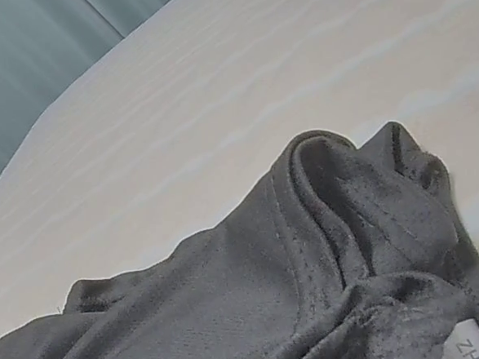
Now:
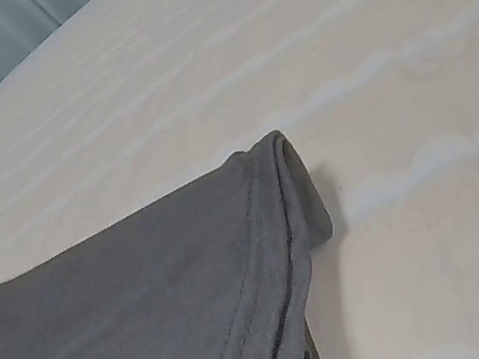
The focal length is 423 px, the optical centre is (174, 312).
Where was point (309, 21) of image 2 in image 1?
[432, 9]
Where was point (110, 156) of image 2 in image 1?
[209, 145]
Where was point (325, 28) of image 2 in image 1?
[454, 16]
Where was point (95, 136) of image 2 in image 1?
[187, 128]
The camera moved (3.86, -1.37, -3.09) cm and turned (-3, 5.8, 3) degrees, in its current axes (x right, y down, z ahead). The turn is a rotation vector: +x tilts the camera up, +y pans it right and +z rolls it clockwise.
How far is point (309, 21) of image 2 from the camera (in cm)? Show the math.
In image 1: (432, 9)
Lens distortion: too large to triangulate
Estimated depth: about 23.1 cm
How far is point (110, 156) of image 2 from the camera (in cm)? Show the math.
In image 1: (209, 145)
Lens distortion: too large to triangulate
Estimated depth: about 31.2 cm
